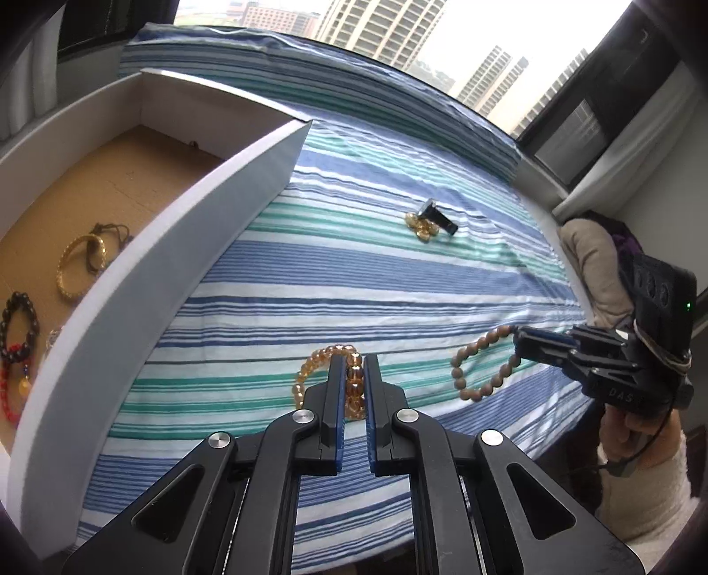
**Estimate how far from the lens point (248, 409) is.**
193 millimeters

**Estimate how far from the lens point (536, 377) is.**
359 millimeters

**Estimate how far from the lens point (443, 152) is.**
651 millimeters

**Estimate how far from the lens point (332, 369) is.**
108 millimeters

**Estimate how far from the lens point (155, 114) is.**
266 millimeters

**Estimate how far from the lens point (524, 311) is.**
422 millimeters

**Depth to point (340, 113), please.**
532 millimeters

